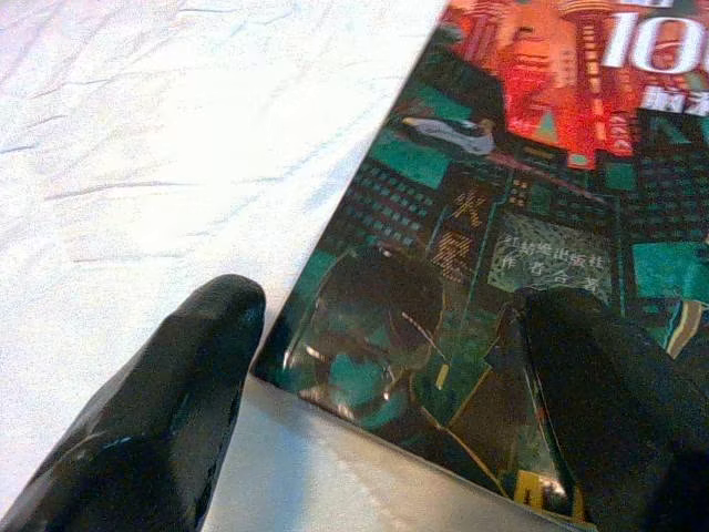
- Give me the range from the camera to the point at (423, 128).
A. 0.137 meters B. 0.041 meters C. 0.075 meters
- A.
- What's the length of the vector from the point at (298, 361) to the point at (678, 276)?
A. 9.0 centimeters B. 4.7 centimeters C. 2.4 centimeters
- A.
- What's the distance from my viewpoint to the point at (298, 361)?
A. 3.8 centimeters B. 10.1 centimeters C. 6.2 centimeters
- B.
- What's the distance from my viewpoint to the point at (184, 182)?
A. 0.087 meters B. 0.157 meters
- B.
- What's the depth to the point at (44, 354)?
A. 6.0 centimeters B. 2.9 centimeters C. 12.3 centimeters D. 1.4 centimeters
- C.
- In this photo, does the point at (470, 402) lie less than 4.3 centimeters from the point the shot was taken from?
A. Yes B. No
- B.
